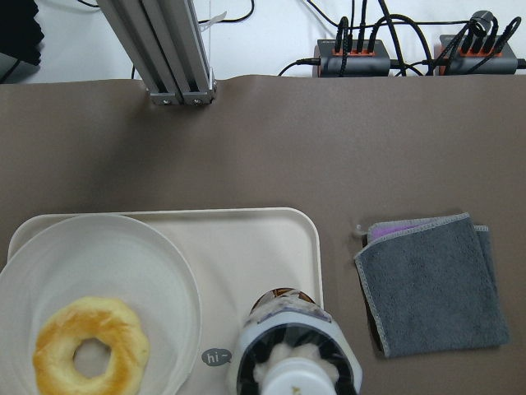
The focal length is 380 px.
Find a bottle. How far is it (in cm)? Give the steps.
Location: (302, 333)
Edges: (237, 341), (346, 341)
Span in pixels = 346 − 237 = 109 px
Actual span ≈ 5.6 cm
Depth = focal length × actual span ÷ span in pixels = 380 × 5.6 ÷ 109 = 19.5 cm
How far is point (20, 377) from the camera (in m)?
0.346
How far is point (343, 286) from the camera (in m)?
0.377
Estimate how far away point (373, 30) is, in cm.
50.0
